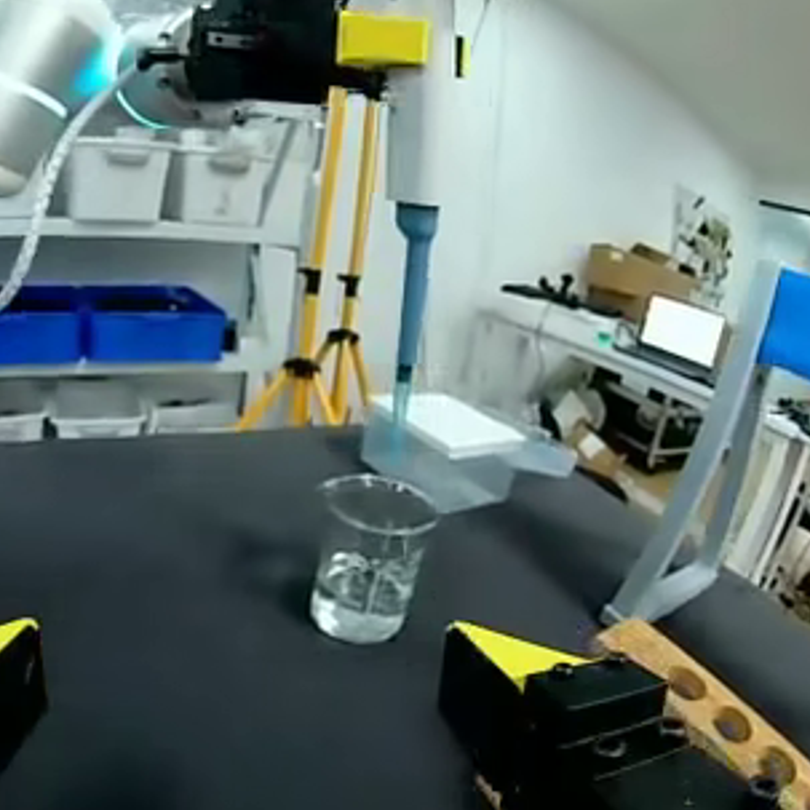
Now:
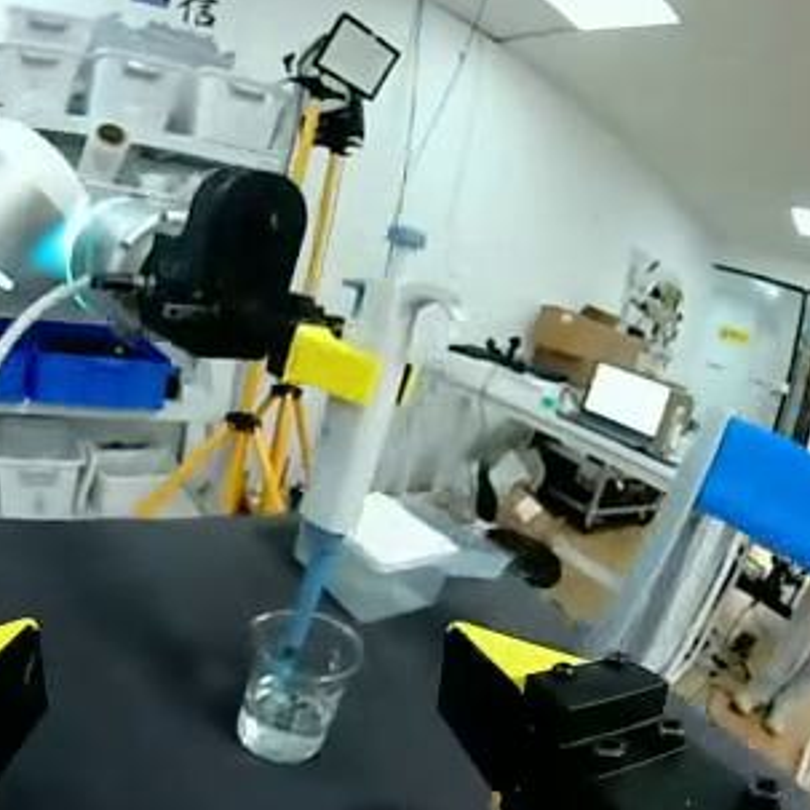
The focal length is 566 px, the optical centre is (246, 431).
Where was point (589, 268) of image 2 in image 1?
[634, 210]
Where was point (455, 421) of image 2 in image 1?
[514, 364]
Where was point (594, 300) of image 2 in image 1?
[643, 239]
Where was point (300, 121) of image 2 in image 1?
hidden
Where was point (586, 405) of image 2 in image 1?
[642, 338]
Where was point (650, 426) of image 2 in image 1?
[707, 356]
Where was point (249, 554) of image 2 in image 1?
[314, 458]
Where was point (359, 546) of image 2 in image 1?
[425, 432]
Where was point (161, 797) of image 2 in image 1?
[230, 682]
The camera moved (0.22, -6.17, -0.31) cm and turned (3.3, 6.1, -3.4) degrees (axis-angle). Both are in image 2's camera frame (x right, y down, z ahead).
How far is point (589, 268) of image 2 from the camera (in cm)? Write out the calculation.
Same point in image 1: (634, 210)
Lens distortion: too large to triangulate
Depth ≈ 318.6 cm
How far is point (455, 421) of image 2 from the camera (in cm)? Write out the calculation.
Same point in image 1: (514, 364)
Lens distortion: too large to triangulate
Depth ≈ 292.7 cm
